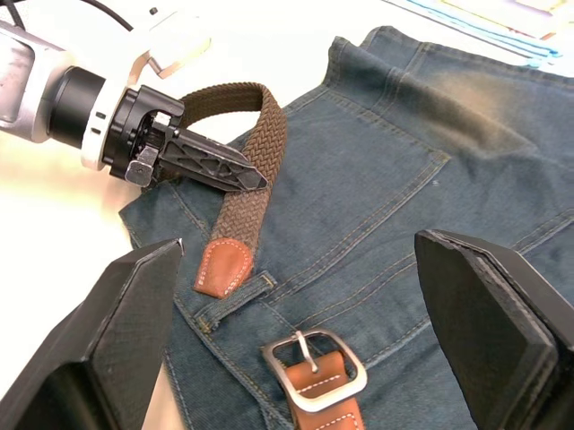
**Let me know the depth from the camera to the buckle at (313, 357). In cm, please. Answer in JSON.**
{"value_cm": 18.8}

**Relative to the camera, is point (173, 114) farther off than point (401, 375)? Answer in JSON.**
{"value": true}

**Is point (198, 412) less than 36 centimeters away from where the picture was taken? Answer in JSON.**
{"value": true}

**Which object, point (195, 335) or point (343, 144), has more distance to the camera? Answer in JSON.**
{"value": "point (343, 144)"}

